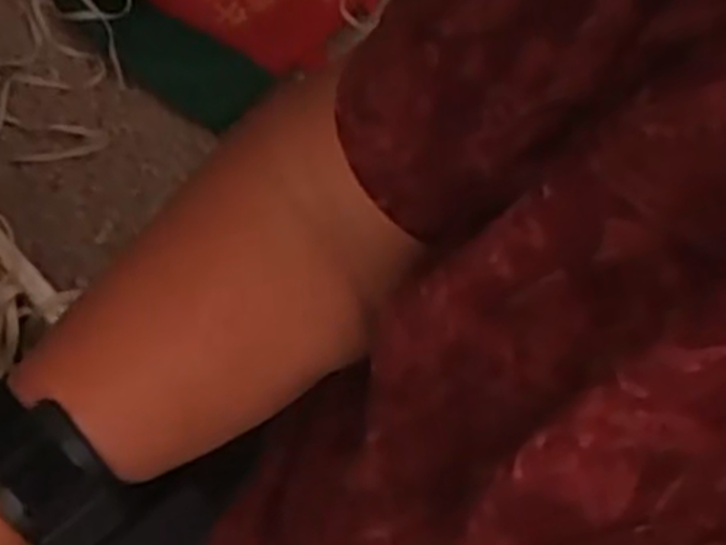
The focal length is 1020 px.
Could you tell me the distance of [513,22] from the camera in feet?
0.89

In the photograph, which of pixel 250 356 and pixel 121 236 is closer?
pixel 250 356

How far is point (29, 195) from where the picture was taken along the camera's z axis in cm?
97.6

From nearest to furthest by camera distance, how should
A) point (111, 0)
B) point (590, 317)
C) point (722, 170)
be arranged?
point (722, 170) < point (590, 317) < point (111, 0)

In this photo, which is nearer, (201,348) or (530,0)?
(530,0)

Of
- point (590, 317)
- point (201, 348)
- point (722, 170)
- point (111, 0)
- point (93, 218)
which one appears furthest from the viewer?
point (111, 0)

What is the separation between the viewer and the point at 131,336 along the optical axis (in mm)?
338

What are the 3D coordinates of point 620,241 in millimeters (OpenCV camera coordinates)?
(55, -7, 236)

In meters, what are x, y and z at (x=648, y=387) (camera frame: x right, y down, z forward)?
(0.055, 0.022, 0.214)

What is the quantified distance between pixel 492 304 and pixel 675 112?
0.07 metres

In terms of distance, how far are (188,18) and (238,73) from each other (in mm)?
84

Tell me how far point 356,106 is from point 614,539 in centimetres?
15.0

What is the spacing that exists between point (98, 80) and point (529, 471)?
894mm

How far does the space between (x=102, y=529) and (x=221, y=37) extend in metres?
0.82

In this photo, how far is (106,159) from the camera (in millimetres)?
1001

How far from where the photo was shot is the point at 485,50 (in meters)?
0.28

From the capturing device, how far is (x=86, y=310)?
1.146ft

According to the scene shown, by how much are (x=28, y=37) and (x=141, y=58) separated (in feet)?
0.45

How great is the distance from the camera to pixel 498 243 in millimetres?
255

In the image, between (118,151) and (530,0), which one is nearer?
(530,0)

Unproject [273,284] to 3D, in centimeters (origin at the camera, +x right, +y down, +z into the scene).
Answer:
(-3.0, 0.4, 34.3)

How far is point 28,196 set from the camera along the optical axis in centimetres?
97.7

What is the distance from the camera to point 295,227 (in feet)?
1.12
